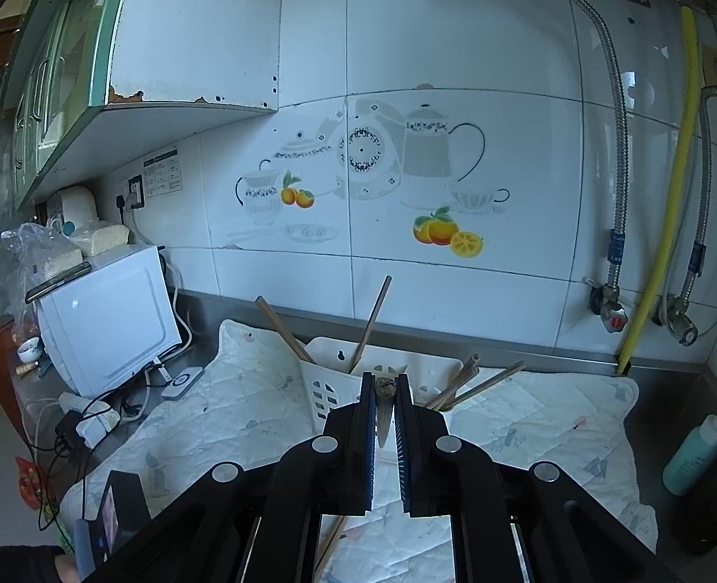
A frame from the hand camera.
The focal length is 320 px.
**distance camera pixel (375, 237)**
473 mm

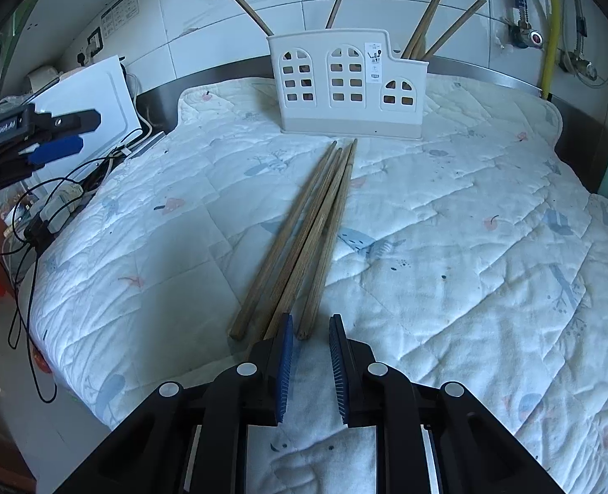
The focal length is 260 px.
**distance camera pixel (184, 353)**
123 mm

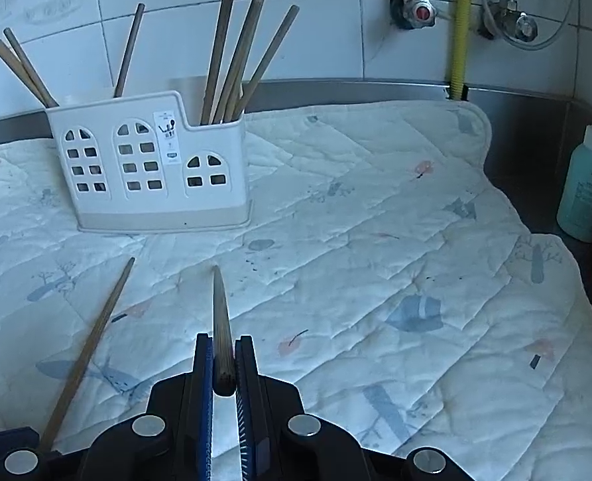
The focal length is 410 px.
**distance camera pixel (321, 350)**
263 mm

